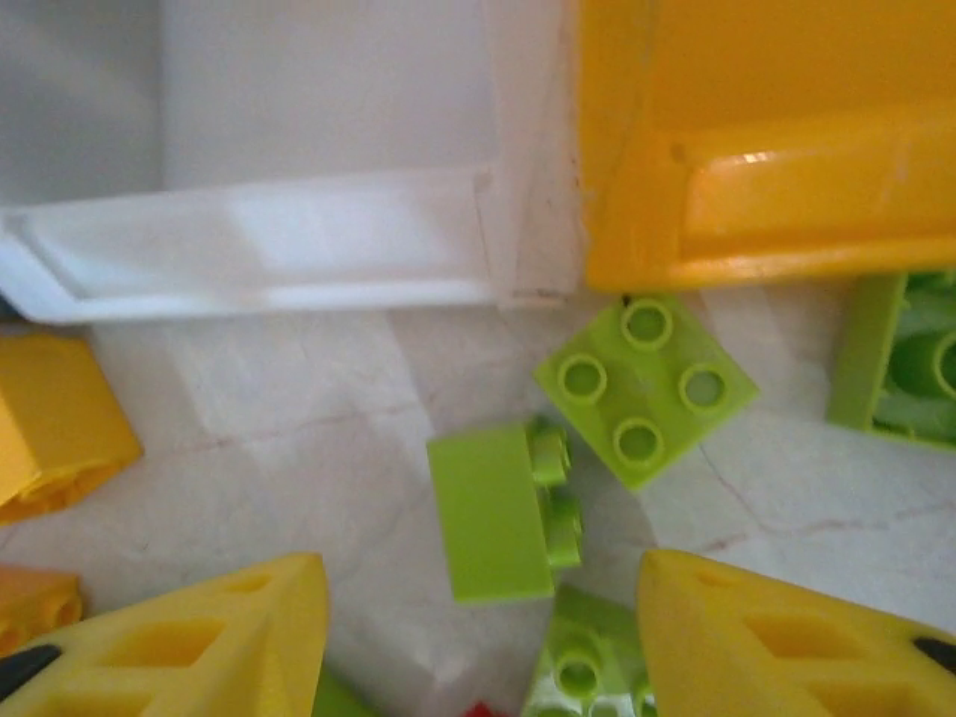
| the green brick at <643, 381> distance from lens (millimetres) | 115 |
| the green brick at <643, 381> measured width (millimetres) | 31 |
